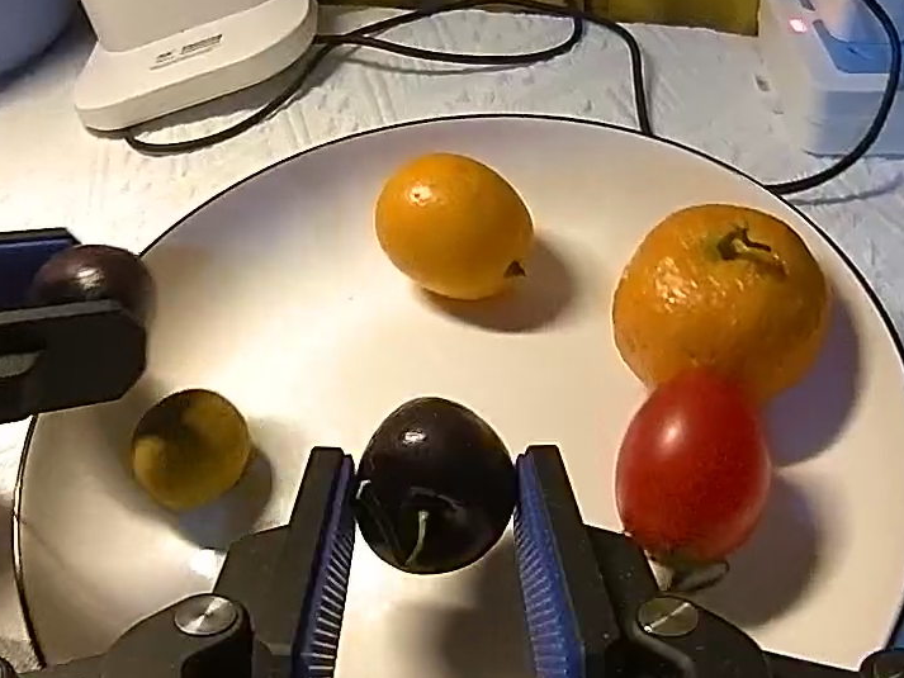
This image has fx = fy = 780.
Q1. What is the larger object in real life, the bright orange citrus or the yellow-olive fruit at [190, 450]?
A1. bright orange citrus

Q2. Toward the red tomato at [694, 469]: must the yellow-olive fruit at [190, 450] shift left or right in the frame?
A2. right

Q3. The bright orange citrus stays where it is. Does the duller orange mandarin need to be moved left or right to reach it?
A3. left

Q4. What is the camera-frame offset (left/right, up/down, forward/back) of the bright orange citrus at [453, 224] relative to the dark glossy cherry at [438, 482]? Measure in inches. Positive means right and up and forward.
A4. (+0.1, +1.6, +2.3)

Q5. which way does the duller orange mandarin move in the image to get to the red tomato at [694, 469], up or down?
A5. down

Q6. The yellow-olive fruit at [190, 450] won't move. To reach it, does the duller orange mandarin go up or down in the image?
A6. down

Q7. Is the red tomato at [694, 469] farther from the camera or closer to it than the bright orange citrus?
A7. closer

